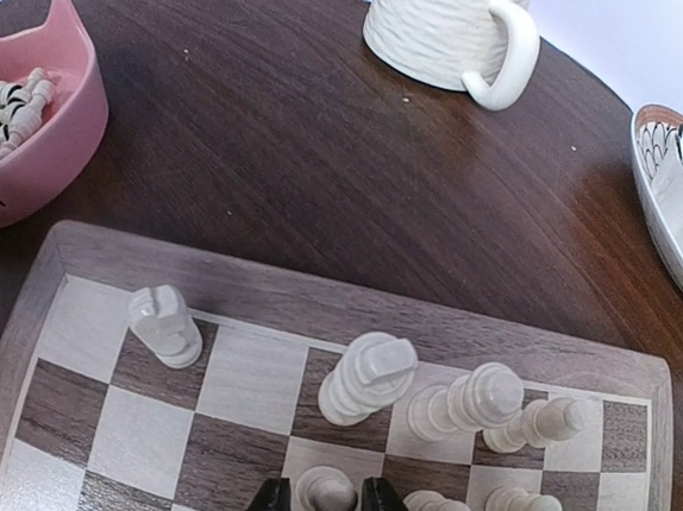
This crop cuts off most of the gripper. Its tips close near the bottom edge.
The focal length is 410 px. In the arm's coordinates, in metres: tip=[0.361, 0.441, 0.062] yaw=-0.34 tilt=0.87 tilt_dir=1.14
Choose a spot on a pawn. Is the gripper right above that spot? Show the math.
Pawn: at (326, 492)
Where the gripper would land: (326, 498)
Gap right in the picture: about -0.001 m
Gap up in the picture: about 0.002 m
Picture right, in the arm's axes = (cos(yaw), sin(yaw)) = (cos(-0.34), sin(-0.34)) = (0.943, -0.333)
Picture up, in the arm's axes = (-sin(yaw), cos(yaw)) = (0.333, 0.943)
Move = gap right * picture right + gap up * picture up = -0.001 * (0.943, -0.333) + 0.002 * (0.333, 0.943) = (0.000, 0.002) m
Goal = tip + move = (0.361, 0.441) + (0.000, 0.002) = (0.361, 0.443) m
Distance to move = sqrt(0.000^2 + 0.002^2) = 0.002 m
Lined up (within 0.02 m)? 0.002 < 0.02, so yes
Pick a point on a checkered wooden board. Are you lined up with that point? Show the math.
Checkered wooden board: at (138, 460)
Where the gripper would land: (326, 498)
Gap right in the picture: about -0.056 m
Gap up in the picture: about 0.007 m
Picture right, in the arm's axes = (cos(yaw), sin(yaw)) = (cos(-0.34), sin(-0.34)) = (0.943, -0.333)
Picture up, in the arm's axes = (-sin(yaw), cos(yaw)) = (0.333, 0.943)
Move = gap right * picture right + gap up * picture up = -0.056 * (0.943, -0.333) + 0.007 * (0.333, 0.943) = (-0.050, 0.025) m
Goal = tip + move = (0.361, 0.441) + (-0.050, 0.025) = (0.311, 0.466) m
Distance to move = sqrt((-0.050)^2 + 0.025^2) = 0.056 m
Lined up (within 0.02 m)? 0.056 >= 0.02, so no
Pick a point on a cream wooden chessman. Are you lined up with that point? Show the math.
Cream wooden chessman: at (374, 373)
Where the gripper would land: (326, 498)
Gap right in the picture: about 0.007 m
Gap up in the picture: about 0.026 m
Picture right, in the arm's axes = (cos(yaw), sin(yaw)) = (cos(-0.34), sin(-0.34)) = (0.943, -0.333)
Picture up, in the arm's axes = (-sin(yaw), cos(yaw)) = (0.333, 0.943)
Move = gap right * picture right + gap up * picture up = 0.007 * (0.943, -0.333) + 0.026 * (0.333, 0.943) = (0.015, 0.022) m
Goal = tip + move = (0.361, 0.441) + (0.015, 0.022) = (0.376, 0.463) m
Distance to move = sqrt(0.015^2 + 0.022^2) = 0.027 m
Lined up (within 0.02 m)? 0.027 >= 0.02, so no
